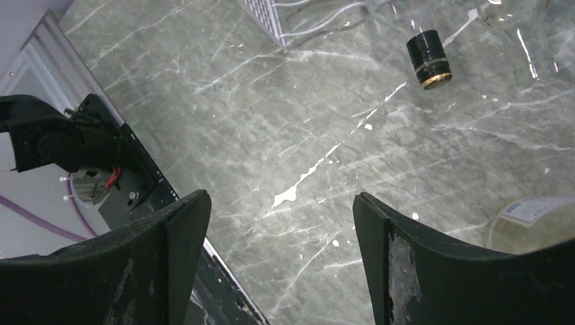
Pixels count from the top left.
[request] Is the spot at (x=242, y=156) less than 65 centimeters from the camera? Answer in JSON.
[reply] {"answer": true}
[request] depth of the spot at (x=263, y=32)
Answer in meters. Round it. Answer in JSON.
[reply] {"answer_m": 0.39}
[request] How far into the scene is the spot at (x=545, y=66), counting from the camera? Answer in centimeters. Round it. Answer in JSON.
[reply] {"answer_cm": 29}
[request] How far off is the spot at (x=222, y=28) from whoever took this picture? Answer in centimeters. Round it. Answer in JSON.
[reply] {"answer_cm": 41}
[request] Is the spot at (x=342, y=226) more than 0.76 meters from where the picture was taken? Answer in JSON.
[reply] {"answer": false}
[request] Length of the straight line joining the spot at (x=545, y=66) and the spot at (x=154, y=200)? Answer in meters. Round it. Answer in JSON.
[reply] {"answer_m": 0.50}
